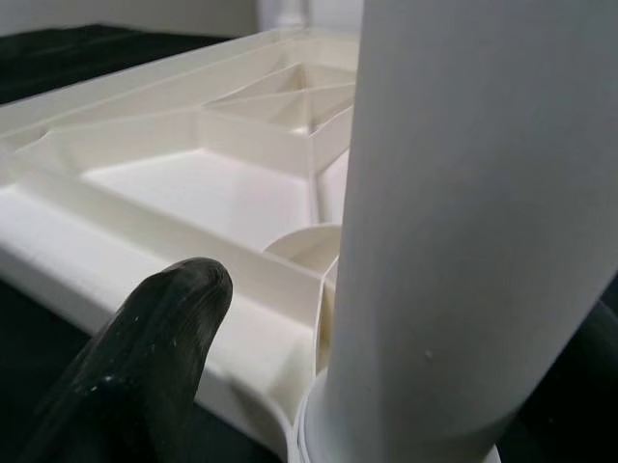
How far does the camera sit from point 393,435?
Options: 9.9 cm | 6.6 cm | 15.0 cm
6.6 cm

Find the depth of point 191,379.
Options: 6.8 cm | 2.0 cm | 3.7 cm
6.8 cm

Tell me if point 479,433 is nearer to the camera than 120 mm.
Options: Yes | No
Yes

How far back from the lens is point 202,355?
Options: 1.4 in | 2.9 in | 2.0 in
2.9 in

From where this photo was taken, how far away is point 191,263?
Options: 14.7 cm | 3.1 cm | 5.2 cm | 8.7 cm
8.7 cm

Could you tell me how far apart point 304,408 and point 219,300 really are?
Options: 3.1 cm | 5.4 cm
3.1 cm

